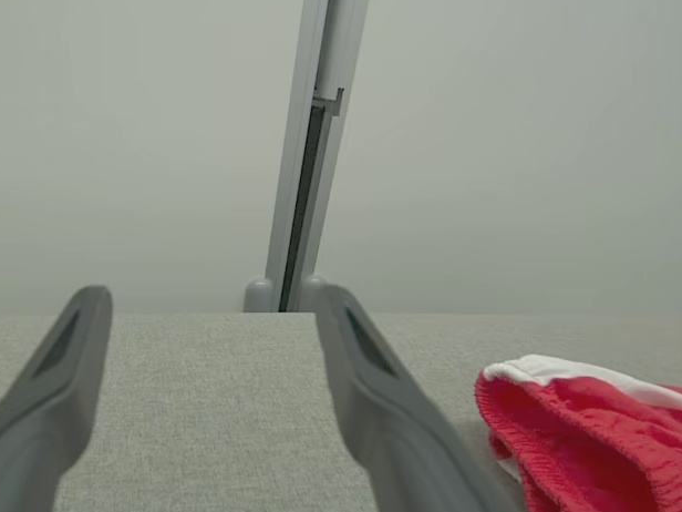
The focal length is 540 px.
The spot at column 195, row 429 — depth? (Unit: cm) Roughly 27.4 cm from the viewpoint.
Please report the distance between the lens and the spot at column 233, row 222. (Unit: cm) Roughly 70.6 cm from the viewpoint.
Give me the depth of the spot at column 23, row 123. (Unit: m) Approximately 0.564 m.
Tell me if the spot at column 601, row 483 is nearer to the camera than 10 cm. no
